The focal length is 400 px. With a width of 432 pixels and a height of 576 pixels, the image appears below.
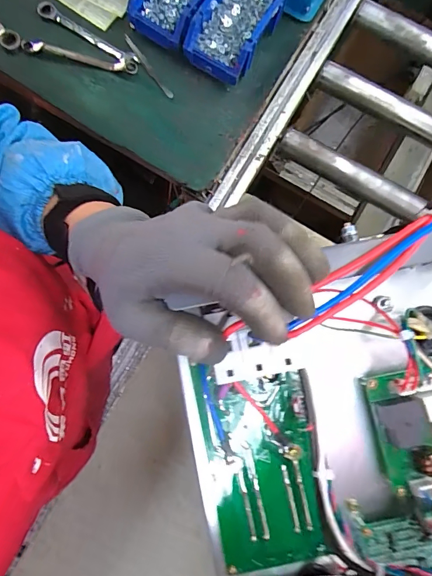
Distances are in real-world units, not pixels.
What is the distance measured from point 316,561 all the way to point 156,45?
0.688 metres

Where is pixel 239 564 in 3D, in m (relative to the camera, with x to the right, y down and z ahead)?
(0.017, 0.217, 0.329)

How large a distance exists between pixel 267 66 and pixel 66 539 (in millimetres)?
762

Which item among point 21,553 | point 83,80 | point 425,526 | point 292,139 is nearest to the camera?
point 425,526

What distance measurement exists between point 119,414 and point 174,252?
1.467ft

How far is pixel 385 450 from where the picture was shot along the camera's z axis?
345 millimetres

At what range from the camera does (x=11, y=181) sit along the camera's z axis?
0.975 feet

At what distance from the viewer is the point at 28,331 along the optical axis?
0.253 metres

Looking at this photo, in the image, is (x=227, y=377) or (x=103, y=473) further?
(x=103, y=473)

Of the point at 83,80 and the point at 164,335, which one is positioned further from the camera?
the point at 83,80

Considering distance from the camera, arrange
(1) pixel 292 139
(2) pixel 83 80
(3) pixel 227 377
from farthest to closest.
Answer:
(1) pixel 292 139, (2) pixel 83 80, (3) pixel 227 377

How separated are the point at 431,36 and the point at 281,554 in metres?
0.817

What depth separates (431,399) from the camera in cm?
32.0

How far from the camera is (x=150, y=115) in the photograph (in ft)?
2.052

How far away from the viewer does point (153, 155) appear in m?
0.613

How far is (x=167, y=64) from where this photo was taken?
0.623m

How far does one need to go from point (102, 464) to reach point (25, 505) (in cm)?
32.5

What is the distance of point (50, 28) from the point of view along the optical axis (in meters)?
0.612

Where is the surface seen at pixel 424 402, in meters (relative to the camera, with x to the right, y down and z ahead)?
(0.157, 0.086, 0.320)

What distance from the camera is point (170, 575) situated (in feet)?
1.884

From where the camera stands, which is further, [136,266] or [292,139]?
[292,139]

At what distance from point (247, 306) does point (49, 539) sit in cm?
54.3

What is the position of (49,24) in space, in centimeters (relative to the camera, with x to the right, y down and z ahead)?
(-27.0, -42.7, 60.9)
